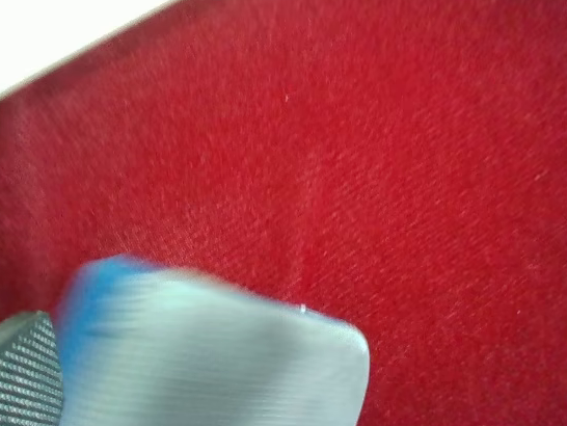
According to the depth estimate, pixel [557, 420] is 250 millimetres from the camera.
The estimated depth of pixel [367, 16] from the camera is 244 millimetres.
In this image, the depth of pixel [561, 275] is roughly 255 millimetres.
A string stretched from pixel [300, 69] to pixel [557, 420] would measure 169 millimetres.
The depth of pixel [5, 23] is 207 millimetres.
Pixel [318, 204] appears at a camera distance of 236 millimetres.
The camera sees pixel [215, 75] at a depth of 230 millimetres.
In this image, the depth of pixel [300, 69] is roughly 237 millimetres.
